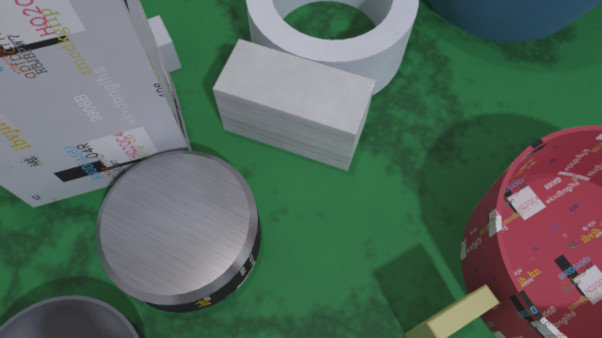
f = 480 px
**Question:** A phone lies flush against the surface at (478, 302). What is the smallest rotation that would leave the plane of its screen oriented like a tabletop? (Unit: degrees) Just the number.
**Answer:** 0

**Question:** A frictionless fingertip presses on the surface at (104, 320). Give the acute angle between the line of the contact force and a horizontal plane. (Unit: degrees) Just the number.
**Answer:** 47

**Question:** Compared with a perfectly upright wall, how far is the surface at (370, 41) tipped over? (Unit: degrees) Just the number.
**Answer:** 90

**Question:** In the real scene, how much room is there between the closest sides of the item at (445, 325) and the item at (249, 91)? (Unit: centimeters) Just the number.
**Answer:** 9.7

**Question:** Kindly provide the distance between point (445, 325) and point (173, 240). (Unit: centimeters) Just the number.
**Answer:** 13.7

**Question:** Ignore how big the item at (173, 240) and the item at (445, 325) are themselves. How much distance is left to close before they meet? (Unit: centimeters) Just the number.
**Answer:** 9.0

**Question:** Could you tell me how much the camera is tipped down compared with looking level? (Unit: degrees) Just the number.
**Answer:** 66

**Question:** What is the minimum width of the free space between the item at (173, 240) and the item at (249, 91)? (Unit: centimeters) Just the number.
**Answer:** 3.1

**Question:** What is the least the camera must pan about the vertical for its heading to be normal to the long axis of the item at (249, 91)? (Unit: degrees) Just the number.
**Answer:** 20

